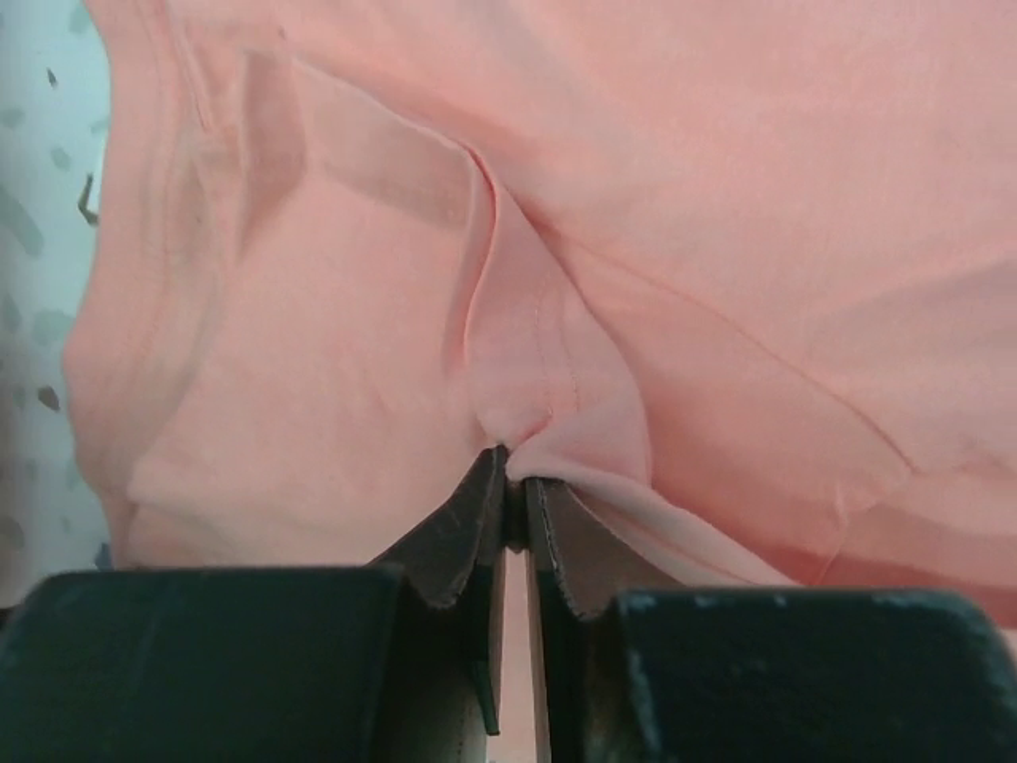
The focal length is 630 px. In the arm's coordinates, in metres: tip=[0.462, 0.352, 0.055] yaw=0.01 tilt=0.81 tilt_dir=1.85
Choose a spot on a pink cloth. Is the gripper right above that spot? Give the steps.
Pink cloth: pixel (684, 250)
Going straight down, the gripper lands at: (515, 466)
Offset right in the image: about 0.038 m
Offset up in the image: about 0.053 m
Image right, in the arm's axes = (cos(yaw), sin(yaw)) = (cos(0.01), sin(0.01)) = (1.000, 0.010)
Image up, in the arm's axes = (-sin(yaw), cos(yaw)) = (-0.010, 1.000)
Move = offset right * image right + offset up * image up = 0.038 * (1.000, 0.010) + 0.053 * (-0.010, 1.000) = (0.037, 0.053) m
Target = tip + move = (0.462, 0.352) + (0.037, 0.053) = (0.499, 0.405) m
Distance to move = sqrt(0.037^2 + 0.053^2) = 0.065 m
Lined up (within 0.02 m)? 0.065 >= 0.02, so no
